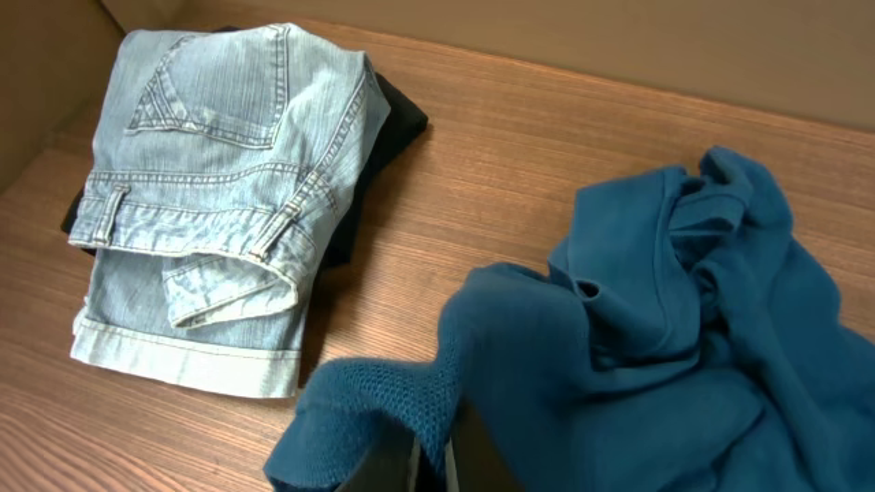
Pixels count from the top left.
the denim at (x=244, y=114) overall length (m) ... 0.295
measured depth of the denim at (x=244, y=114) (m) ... 0.366
